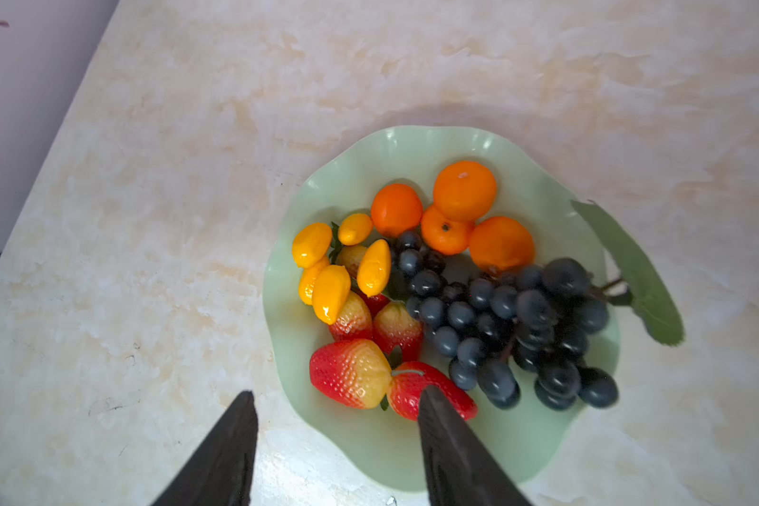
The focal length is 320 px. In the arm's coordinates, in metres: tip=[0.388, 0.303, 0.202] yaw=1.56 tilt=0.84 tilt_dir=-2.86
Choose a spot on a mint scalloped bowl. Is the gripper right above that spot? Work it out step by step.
Mint scalloped bowl: at (405, 154)
Going straight down, the gripper lands at: (393, 368)
Error right in the image ~ 0.016 m
Error up in the image ~ 0.146 m
Image right, in the arm's axes = (cos(yaw), sin(yaw)) = (cos(1.56), sin(1.56)) = (0.011, 1.000)
Image up, in the arm's axes = (-sin(yaw), cos(yaw)) = (-1.000, 0.011)
Move = error right * image right + error up * image up = 0.016 * (0.011, 1.000) + 0.146 * (-1.000, 0.011) = (-0.146, 0.018) m
Goal = tip + move = (0.388, 0.303) + (-0.146, 0.018) = (0.242, 0.321) m
Distance to move = sqrt((-0.146)**2 + 0.018**2) = 0.147 m
Lined up (within 0.02 m)? 0.147 >= 0.02, so no
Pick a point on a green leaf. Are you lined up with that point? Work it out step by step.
Green leaf: at (665, 322)
Going straight down, the gripper lands at: (393, 368)
Error right in the image ~ 0.130 m
Error up in the image ~ 0.022 m
Image right, in the arm's axes = (cos(yaw), sin(yaw)) = (cos(1.56), sin(1.56)) = (0.011, 1.000)
Image up, in the arm's axes = (-sin(yaw), cos(yaw)) = (-1.000, 0.011)
Move = error right * image right + error up * image up = 0.130 * (0.011, 1.000) + 0.022 * (-1.000, 0.011) = (-0.021, 0.130) m
Goal = tip + move = (0.388, 0.303) + (-0.021, 0.130) = (0.367, 0.433) m
Distance to move = sqrt((-0.021)**2 + 0.130**2) = 0.132 m
Lined up (within 0.02 m)? 0.132 >= 0.02, so no
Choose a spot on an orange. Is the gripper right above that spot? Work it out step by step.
Orange: at (465, 189)
Going straight down, the gripper lands at: (393, 368)
Error right in the image ~ 0.056 m
Error up in the image ~ 0.108 m
Image right, in the arm's axes = (cos(yaw), sin(yaw)) = (cos(1.56), sin(1.56)) = (0.011, 1.000)
Image up, in the arm's axes = (-sin(yaw), cos(yaw)) = (-1.000, 0.011)
Move = error right * image right + error up * image up = 0.056 * (0.011, 1.000) + 0.108 * (-1.000, 0.011) = (-0.107, 0.057) m
Goal = tip + move = (0.388, 0.303) + (-0.107, 0.057) = (0.281, 0.360) m
Distance to move = sqrt((-0.107)**2 + 0.057**2) = 0.121 m
Lined up (within 0.02 m)? 0.121 >= 0.02, so no
